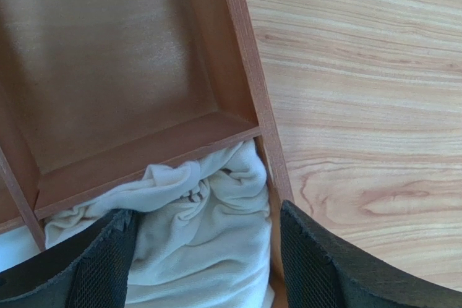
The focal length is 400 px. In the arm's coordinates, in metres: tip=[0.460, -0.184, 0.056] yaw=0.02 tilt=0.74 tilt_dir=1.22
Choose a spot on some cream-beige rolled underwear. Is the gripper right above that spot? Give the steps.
Cream-beige rolled underwear: at (203, 274)
Where the gripper would land: (207, 208)
Offset right in the picture ~ -0.003 m
Offset up in the picture ~ -0.022 m
Picture right, in the arm's axes = (cos(yaw), sin(yaw)) = (cos(0.02), sin(0.02)) = (1.000, 0.020)
Picture up, in the arm's axes = (-sin(yaw), cos(yaw)) = (-0.020, 1.000)
Move = offset right * picture right + offset up * picture up = -0.003 * (1.000, 0.020) + (-0.022) * (-0.020, 1.000) = (-0.003, -0.022) m
New position = tip + move = (0.460, -0.184) + (-0.003, -0.022) = (0.457, -0.206) m
Distance to move = sqrt((-0.003)**2 + (-0.022)**2) = 0.022 m
Lined up (within 0.02 m)? 0.022 >= 0.02, so no
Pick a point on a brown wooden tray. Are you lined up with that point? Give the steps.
Brown wooden tray: at (237, 43)
Where the gripper would land: (207, 208)
Offset right in the picture ~ 0.012 m
Offset up in the picture ~ 0.060 m
Picture right, in the arm's axes = (cos(yaw), sin(yaw)) = (cos(0.02), sin(0.02)) = (1.000, 0.020)
Picture up, in the arm's axes = (-sin(yaw), cos(yaw)) = (-0.020, 1.000)
Move = offset right * picture right + offset up * picture up = 0.012 * (1.000, 0.020) + 0.060 * (-0.020, 1.000) = (0.011, 0.060) m
New position = tip + move = (0.460, -0.184) + (0.011, 0.060) = (0.471, -0.124) m
Distance to move = sqrt(0.011**2 + 0.060**2) = 0.061 m
Lined up (within 0.02 m)? 0.061 >= 0.02, so no
